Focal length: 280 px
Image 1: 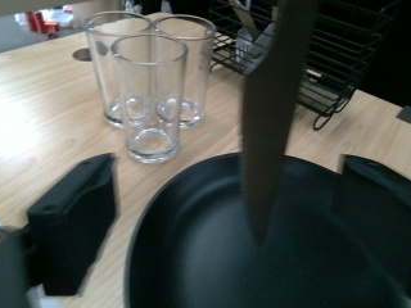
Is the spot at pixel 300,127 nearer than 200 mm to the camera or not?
No.
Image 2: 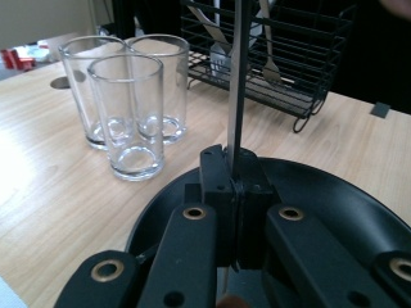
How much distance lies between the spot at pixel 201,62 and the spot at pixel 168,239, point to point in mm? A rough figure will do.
425
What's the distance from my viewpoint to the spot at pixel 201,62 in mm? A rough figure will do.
453
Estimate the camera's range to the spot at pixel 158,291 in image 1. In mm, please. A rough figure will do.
175
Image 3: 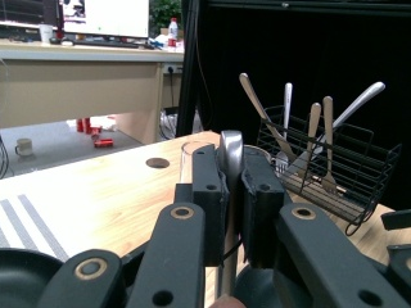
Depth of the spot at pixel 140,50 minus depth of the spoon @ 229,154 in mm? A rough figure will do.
1750
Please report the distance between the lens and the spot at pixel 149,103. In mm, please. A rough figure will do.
2050
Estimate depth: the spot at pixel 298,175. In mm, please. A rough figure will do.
488
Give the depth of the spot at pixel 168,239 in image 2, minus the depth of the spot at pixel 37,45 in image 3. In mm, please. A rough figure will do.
-1360
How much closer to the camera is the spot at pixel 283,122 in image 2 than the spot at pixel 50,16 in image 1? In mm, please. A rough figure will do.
1714
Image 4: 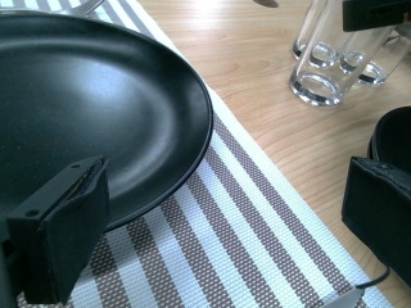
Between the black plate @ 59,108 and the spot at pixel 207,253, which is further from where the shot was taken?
black plate @ 59,108
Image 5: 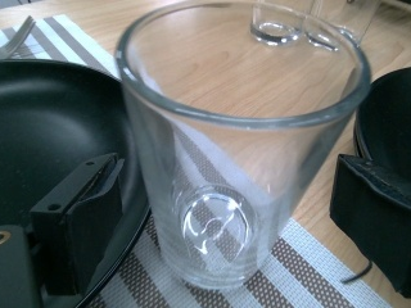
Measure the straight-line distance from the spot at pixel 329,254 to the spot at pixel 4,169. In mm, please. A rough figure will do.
196
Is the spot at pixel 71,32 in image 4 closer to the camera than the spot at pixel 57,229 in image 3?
Yes.
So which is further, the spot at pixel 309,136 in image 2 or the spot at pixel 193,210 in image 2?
spot at pixel 309,136 in image 2
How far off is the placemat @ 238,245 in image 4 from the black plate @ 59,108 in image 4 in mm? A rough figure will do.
153
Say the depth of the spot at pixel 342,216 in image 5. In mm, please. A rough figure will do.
86
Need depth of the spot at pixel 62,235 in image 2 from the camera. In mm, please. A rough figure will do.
229
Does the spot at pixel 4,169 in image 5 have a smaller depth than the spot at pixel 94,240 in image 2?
Yes.
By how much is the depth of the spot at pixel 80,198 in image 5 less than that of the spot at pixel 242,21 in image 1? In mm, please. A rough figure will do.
314
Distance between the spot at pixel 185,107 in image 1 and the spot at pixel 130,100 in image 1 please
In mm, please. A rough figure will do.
85
